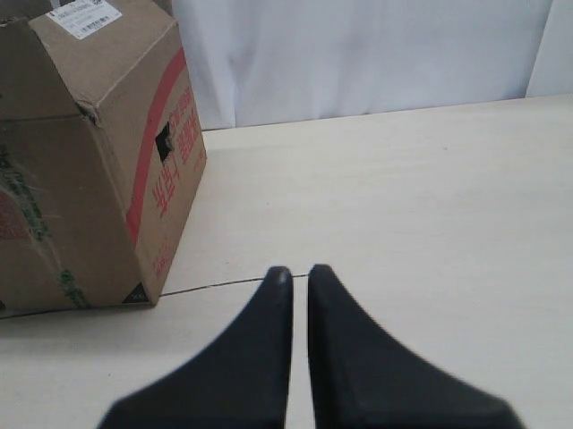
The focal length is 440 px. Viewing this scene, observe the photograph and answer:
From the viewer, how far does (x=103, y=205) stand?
0.301 metres

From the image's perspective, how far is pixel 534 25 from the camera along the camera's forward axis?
2.029 feet

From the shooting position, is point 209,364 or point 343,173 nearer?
point 209,364

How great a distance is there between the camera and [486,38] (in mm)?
626

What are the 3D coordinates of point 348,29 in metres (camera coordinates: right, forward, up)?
(0.087, 0.610, 0.230)

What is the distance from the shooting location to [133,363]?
1.052 ft

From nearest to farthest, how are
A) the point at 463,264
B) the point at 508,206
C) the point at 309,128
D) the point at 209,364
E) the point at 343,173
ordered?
1. the point at 209,364
2. the point at 463,264
3. the point at 508,206
4. the point at 343,173
5. the point at 309,128

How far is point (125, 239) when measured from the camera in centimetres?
31.7

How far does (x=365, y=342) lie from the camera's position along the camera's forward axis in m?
0.077

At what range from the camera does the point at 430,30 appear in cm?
61.5

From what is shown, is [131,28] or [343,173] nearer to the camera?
[131,28]

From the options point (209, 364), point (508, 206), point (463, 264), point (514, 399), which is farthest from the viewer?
point (508, 206)

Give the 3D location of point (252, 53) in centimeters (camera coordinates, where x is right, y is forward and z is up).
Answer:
(-4.5, 61.6, 20.0)

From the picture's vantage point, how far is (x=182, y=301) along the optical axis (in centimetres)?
36.8

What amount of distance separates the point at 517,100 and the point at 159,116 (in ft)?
1.763

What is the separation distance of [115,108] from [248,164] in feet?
0.884

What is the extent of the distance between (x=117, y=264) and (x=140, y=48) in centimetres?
17.5

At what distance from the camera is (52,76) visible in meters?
0.255

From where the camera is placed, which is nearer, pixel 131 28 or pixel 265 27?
pixel 131 28

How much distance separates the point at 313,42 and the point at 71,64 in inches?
15.24

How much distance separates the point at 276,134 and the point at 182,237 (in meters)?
0.248

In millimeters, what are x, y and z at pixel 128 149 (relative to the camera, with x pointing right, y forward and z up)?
(-114, 321, 34)

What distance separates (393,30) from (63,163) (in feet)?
1.592
